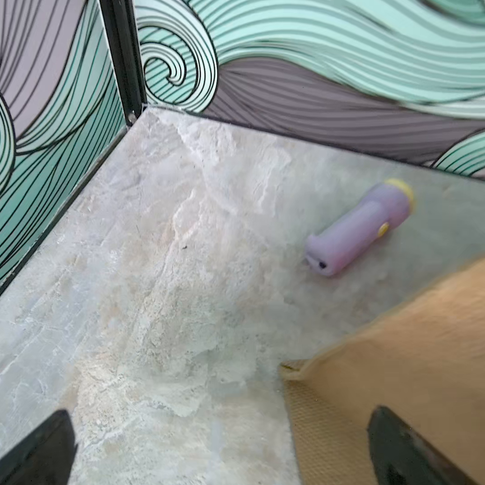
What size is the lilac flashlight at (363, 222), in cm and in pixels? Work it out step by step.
Physical size ≈ 12.7 cm
Opposite edges: (310, 264), (409, 188)
Size in the image = √((409 − 310)² + (264 − 188)²) = 125 px
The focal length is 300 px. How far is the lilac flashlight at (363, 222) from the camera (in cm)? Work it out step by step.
Depth = focal length × physical size / size in the image = 300 × 12.7 / 125 = 30.5 cm
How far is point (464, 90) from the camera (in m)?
0.366
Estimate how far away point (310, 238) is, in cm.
29.0
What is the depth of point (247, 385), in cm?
23.6
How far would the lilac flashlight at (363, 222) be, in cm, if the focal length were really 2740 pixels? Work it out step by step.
Depth = focal length × physical size / size in the image = 2740 × 12.7 / 125 = 278.4 cm
